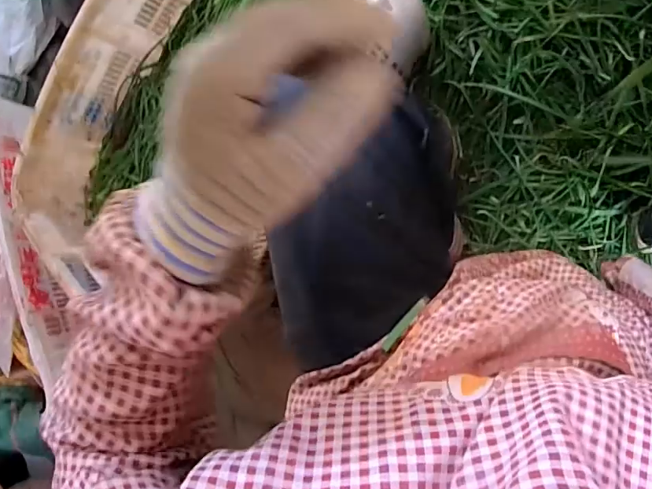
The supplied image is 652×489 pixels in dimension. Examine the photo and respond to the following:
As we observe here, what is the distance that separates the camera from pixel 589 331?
29.5cm

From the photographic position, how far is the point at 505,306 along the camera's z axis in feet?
1.13

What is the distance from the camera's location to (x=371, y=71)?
7.06 inches

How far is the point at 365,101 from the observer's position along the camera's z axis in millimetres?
183

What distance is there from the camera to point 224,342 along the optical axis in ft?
3.23

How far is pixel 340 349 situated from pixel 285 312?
6.6 centimetres

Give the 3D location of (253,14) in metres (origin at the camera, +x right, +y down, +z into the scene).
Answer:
(-0.032, -0.082, 0.166)

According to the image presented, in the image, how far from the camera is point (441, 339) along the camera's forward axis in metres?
0.35

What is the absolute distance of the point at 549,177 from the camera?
26.60 inches

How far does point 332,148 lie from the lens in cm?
18.7

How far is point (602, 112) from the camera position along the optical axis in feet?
2.02

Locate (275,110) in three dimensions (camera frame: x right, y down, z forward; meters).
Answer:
(-0.021, -0.049, 0.178)

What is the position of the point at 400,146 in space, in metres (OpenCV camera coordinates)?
(0.063, -0.084, 0.408)
